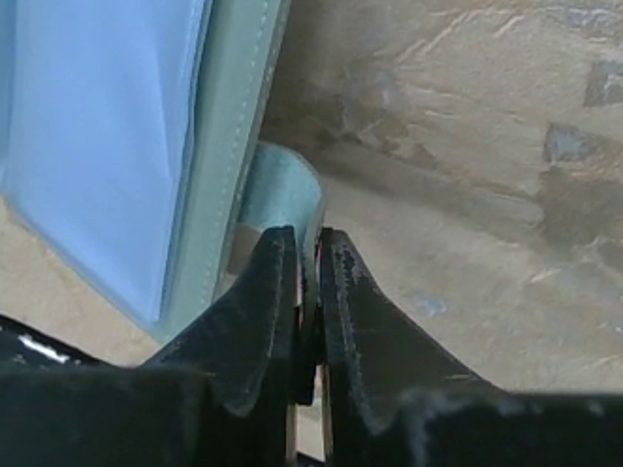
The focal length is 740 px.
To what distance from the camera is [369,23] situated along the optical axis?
0.490 feet

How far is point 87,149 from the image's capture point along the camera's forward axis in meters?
0.168

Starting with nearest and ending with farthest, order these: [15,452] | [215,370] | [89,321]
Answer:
[15,452]
[215,370]
[89,321]

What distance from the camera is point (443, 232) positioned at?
17.0 cm

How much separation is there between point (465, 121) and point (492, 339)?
5.7cm

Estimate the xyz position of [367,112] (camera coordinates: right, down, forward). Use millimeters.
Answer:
(12, -27, 160)

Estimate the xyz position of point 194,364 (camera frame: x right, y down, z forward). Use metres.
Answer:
(-0.013, 0.014, 0.084)

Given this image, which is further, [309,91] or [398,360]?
[309,91]

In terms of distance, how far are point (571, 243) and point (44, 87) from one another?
12.4 centimetres

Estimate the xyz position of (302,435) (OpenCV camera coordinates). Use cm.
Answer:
(-0.3, 5.8, 22.2)

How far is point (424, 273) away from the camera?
178mm

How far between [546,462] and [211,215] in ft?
0.413

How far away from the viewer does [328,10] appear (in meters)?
0.151

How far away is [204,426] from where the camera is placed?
0.136 feet

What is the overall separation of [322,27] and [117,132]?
0.161 ft

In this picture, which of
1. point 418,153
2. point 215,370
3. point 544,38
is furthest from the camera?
point 418,153

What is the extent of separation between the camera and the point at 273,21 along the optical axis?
0.417ft

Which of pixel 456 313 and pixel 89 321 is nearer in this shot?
pixel 456 313

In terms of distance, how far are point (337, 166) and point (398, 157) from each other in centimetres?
1.5

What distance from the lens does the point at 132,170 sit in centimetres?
15.9

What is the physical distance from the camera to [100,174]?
0.168 meters

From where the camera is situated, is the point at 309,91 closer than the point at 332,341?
No

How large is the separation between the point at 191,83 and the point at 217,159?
1.6 cm
